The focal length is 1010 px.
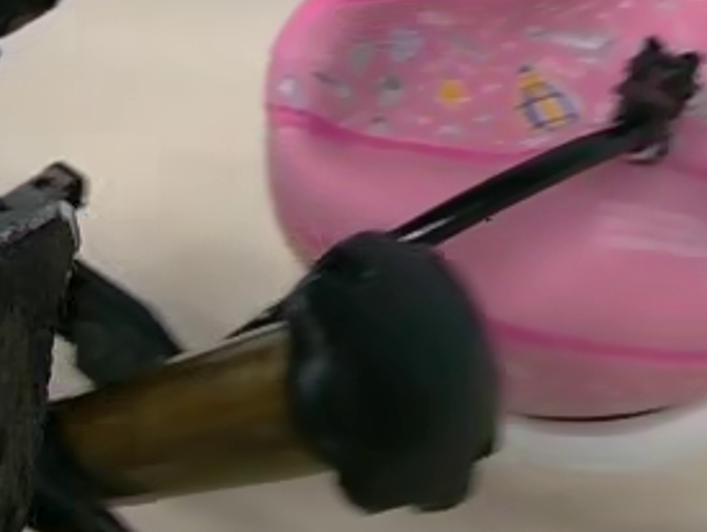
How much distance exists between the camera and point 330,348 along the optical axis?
0.146 m

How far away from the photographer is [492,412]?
0.151 meters

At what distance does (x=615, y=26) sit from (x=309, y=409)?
0.154 metres

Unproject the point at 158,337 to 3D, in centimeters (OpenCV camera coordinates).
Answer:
(-5.0, 1.8, 25.9)

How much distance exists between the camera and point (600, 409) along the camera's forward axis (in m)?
0.247

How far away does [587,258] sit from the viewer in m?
0.230

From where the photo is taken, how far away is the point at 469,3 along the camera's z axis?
268mm

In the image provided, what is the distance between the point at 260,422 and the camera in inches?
6.17

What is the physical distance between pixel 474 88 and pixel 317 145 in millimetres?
44

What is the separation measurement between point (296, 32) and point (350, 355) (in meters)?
0.163

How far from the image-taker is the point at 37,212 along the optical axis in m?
0.096

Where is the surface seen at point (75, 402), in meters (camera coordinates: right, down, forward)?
(-0.053, 0.026, 0.194)

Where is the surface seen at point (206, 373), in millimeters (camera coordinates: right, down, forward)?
(-24, 17, 167)

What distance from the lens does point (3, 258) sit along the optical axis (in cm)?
8.2

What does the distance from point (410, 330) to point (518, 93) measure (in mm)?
132

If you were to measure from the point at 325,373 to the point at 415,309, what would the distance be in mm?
16

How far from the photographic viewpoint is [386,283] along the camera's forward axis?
14.7cm
